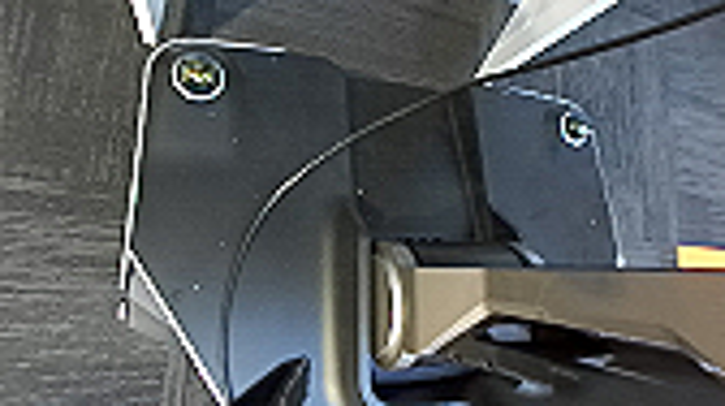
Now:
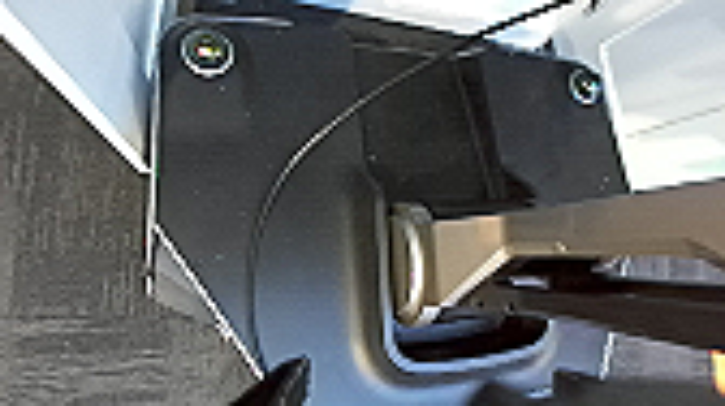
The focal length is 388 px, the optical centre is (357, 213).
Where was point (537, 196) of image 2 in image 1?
[523, 239]
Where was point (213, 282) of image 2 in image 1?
[187, 317]
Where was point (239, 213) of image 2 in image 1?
[219, 244]
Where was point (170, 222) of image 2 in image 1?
[146, 250]
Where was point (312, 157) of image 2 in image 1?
[300, 188]
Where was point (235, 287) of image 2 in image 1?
[210, 322]
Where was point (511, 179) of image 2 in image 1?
[498, 219]
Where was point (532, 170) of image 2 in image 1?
[520, 211]
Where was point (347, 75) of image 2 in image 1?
[339, 107]
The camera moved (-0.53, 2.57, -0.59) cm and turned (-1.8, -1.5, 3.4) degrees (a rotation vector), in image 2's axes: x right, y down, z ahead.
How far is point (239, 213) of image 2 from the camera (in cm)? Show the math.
Match in image 1: (219, 244)
Lens distortion: small
Corrected for the turn = (219, 244) rotated by (1.8, 1.5, -3.4) degrees = (232, 239)
Disparity in y = 239 - 213 = 26 px
Pixels from centre = 239 - 213 = 26 px
Depth = (focal length × move down - pixels from centre × move ahead) / disparity = (388 × 2.57 - 26 × (-0.59)) / 26 = (997.16 - (-15.34)) / 26 = 1012.5 / 26 = 38.9 cm
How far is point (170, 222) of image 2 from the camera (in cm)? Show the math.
Match in image 1: (146, 250)
Lens distortion: small
Corrected for the turn = (146, 250) rotated by (1.8, 1.5, -3.4) degrees = (162, 249)
Disparity in y = 249 - 222 = 27 px
Pixels from centre = 249 - 213 = 36 px
Depth = (focal length × move down - pixels from centre × move ahead) / disparity = (388 × 2.57 - 36 × (-0.59)) / 27 = (997.16 - (-21.24)) / 27 = 1018.4 / 27 = 37.7 cm
